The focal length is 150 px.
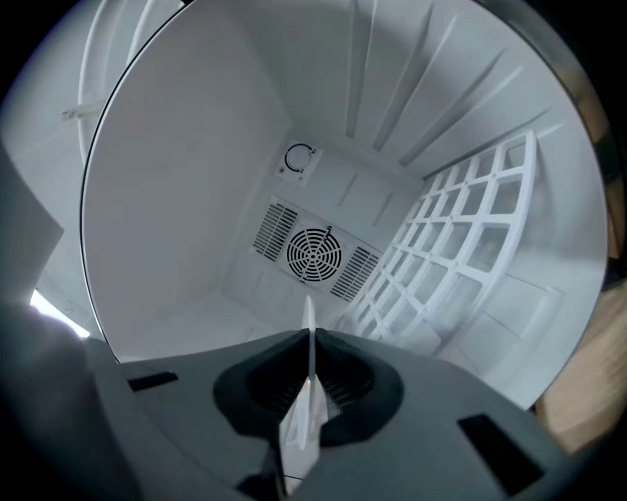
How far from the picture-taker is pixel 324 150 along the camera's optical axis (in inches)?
8.01

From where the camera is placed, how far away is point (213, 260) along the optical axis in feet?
0.733

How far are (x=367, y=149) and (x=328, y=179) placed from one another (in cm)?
6.9

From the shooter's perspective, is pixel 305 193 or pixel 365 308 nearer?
pixel 365 308

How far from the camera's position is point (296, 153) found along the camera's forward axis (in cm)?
20.9

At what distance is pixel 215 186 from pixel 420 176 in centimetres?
25.8

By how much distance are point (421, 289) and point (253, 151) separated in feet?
0.781

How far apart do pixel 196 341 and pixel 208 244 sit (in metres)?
0.144

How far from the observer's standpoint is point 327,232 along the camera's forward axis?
0.701ft

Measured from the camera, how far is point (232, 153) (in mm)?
146

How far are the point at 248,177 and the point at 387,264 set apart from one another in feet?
0.729

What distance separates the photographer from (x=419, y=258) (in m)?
0.119

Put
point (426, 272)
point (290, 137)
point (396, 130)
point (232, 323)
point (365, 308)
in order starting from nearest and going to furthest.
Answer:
point (426, 272), point (396, 130), point (365, 308), point (290, 137), point (232, 323)

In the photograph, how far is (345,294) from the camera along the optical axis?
236 millimetres

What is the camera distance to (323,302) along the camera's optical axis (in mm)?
242

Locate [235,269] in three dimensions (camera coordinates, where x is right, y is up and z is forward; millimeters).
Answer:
(-140, -34, 255)

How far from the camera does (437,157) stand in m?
0.118

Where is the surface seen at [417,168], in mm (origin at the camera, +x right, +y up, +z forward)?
(131, 105, 157)

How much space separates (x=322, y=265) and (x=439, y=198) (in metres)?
0.168

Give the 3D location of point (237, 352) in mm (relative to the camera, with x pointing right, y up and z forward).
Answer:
(-39, -52, 63)

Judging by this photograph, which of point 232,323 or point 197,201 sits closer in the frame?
point 197,201

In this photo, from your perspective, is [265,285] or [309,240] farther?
[265,285]

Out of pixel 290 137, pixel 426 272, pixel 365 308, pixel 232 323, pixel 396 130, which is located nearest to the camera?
pixel 426 272
